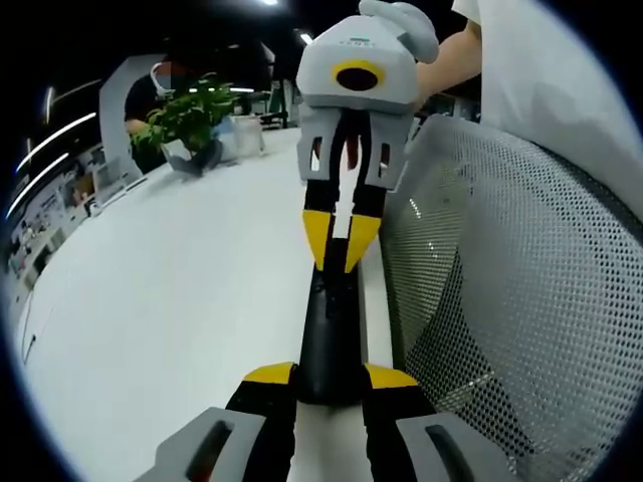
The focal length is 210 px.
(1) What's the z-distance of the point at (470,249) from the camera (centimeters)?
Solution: roughly 15.4 cm
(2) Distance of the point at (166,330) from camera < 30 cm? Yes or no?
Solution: yes
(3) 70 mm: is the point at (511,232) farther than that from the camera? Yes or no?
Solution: yes
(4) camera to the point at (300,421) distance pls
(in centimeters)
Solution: roughly 9.9 cm
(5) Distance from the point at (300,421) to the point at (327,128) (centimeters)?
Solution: roughly 19.8 cm
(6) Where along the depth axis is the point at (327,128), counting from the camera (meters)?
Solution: roughly 0.136 m
